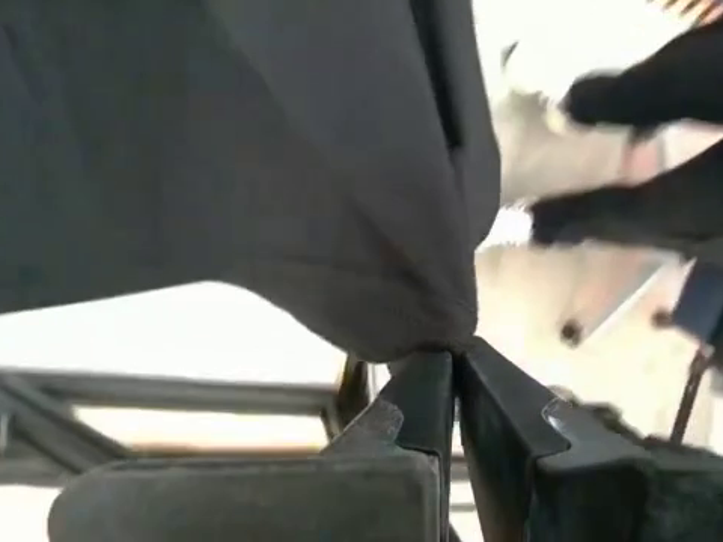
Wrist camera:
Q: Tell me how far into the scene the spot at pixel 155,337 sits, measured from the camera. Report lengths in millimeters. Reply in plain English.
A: The spot at pixel 155,337 has a depth from the camera of 354 mm.
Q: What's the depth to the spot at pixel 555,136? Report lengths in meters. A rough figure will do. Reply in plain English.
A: From the viewpoint of this photo, the spot at pixel 555,136 is 1.31 m away.
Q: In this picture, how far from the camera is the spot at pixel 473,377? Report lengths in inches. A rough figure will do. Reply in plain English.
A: The spot at pixel 473,377 sits 3 in from the camera.
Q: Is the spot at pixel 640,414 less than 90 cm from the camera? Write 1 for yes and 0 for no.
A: 0
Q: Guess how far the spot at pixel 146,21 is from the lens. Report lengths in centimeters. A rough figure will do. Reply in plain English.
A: The distance from the camera to the spot at pixel 146,21 is 28 cm.
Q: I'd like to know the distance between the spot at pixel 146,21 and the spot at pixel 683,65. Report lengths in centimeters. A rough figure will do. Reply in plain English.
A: Going straight from the spot at pixel 146,21 to the spot at pixel 683,65 covers 77 cm.
